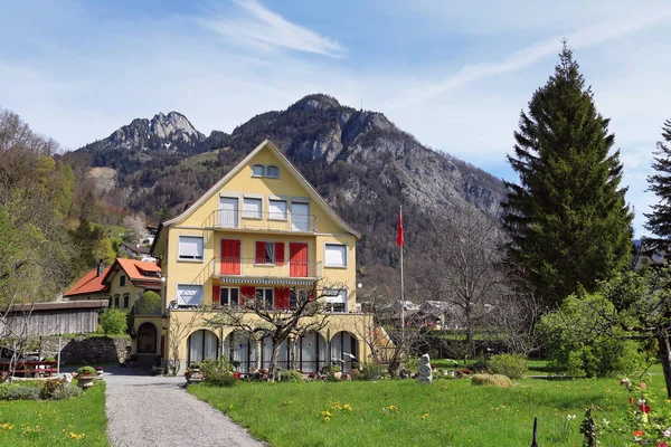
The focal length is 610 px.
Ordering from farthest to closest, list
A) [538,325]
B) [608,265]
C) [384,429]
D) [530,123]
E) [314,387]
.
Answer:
[530,123]
[608,265]
[538,325]
[314,387]
[384,429]

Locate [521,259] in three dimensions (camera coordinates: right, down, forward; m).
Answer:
(13.14, 2.56, 42.84)

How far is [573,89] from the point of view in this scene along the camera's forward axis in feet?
150

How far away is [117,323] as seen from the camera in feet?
149

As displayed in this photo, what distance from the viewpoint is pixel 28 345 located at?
3019 cm

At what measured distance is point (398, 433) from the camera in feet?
45.4

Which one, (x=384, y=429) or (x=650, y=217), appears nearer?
(x=384, y=429)

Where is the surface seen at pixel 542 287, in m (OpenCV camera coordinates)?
(14.16, 4.39, 41.44)

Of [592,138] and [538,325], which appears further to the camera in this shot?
[592,138]

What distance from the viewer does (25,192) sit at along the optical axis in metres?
55.2

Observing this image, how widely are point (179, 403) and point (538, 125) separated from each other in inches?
1451

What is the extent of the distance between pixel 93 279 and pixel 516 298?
143 feet

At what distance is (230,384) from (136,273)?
32.3 m

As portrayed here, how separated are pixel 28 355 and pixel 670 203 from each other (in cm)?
4673

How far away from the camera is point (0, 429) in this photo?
45.5 feet

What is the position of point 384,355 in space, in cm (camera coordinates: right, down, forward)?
(298, 813, 3725)

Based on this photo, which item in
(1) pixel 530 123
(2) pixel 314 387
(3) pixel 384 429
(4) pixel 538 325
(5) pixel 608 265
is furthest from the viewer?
(1) pixel 530 123

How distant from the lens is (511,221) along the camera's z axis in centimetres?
4781

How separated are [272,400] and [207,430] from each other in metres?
4.33

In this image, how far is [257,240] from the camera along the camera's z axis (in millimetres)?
40375

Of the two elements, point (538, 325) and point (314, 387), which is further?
point (538, 325)

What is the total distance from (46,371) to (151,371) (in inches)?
274

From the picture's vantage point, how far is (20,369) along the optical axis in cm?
3122
